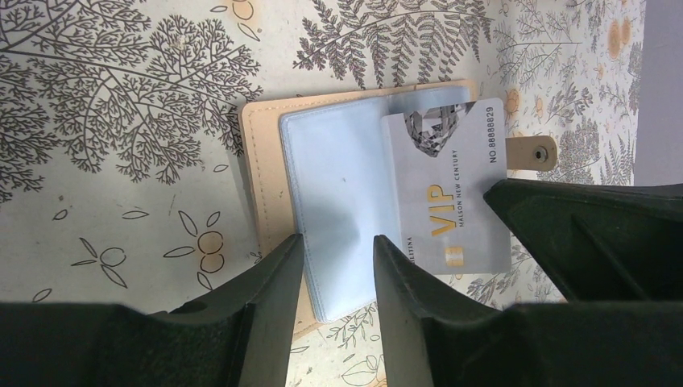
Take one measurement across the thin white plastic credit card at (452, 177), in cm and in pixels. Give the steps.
Physical size ≈ 8.0 cm
Endpoints: (441, 107), (467, 273)
Size in the image = √((467 − 441)² + (273 − 107)²) = 168 px
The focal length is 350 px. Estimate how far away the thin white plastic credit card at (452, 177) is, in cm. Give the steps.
Depth = focal length × physical size / size in the image = 350 × 8.0 / 168 = 16.7 cm
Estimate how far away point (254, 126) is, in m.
0.13
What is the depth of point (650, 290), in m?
0.14
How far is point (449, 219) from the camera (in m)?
0.17
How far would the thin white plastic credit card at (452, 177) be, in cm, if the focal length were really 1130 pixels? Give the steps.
Depth = focal length × physical size / size in the image = 1130 × 8.0 / 168 = 53.8 cm
